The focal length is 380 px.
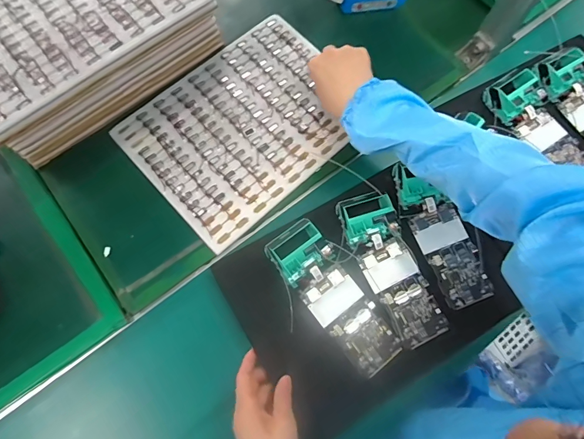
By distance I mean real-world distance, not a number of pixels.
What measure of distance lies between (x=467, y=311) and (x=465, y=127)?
230mm

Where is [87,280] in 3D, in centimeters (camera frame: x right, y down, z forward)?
(-25.5, 7.7, 47.2)

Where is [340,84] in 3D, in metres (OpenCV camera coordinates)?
(0.059, -0.164, 0.460)

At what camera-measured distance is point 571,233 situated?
304mm

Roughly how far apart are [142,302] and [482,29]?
626 mm

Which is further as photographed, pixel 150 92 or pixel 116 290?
pixel 150 92

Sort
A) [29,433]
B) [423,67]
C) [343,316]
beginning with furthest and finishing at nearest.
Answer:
1. [29,433]
2. [423,67]
3. [343,316]

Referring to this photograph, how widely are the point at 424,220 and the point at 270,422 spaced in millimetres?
311

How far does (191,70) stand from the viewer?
0.568 metres

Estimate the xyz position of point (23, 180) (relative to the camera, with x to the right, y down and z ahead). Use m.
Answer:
(-0.358, -0.051, 0.505)

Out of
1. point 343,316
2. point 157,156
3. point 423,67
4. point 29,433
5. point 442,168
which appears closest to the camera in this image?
point 442,168

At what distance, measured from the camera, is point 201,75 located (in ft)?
1.839

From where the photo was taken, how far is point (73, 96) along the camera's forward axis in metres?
0.462

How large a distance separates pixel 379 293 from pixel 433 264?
8.3 centimetres

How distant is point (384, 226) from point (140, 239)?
1.038 feet

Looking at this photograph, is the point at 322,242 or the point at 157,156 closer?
the point at 322,242

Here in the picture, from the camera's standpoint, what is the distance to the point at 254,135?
0.531m

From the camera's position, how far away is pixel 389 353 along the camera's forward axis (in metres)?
0.452

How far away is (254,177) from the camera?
510 millimetres

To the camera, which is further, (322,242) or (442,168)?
(322,242)

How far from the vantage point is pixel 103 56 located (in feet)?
1.482

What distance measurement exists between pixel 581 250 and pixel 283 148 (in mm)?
353

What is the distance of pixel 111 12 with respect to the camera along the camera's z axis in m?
0.470
